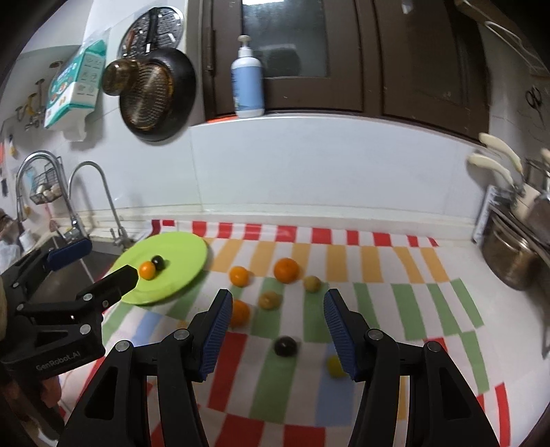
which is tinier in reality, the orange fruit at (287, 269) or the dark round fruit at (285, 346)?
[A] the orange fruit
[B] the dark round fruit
B
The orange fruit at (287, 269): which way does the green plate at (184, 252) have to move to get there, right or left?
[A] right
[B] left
A
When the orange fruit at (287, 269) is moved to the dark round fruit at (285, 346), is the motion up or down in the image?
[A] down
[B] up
A
